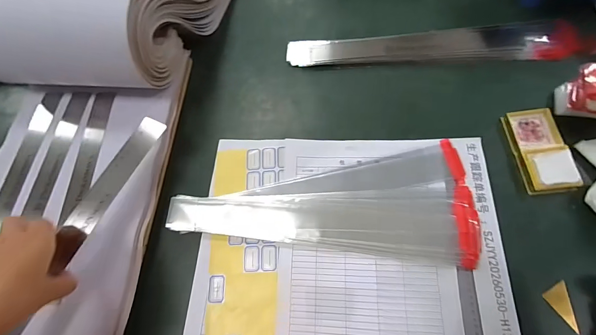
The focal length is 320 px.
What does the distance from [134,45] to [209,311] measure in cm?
32.9

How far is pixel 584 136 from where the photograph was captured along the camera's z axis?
406mm

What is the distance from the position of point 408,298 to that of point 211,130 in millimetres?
340

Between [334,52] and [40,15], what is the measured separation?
0.42 metres

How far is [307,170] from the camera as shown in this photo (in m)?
0.43

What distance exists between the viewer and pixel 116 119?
1.539ft

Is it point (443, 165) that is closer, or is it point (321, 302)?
point (321, 302)

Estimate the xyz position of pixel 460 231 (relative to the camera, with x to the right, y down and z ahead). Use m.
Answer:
(0.191, 0.076, 0.376)

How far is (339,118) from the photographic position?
0.45m

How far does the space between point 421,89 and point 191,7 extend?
0.36 metres

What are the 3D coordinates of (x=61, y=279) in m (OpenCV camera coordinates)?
(-0.229, 0.109, 0.309)

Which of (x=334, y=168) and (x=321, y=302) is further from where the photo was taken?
(x=334, y=168)

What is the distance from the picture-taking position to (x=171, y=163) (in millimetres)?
464

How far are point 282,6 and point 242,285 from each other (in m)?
0.44

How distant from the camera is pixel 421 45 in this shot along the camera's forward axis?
18.70 inches

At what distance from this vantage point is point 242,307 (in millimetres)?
382

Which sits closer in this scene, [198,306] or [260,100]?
[198,306]

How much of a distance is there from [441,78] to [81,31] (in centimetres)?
55.1

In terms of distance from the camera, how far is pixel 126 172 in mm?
392

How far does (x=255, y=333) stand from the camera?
0.37 meters

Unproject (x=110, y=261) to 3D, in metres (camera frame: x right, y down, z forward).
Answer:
(-0.227, 0.114, 0.387)
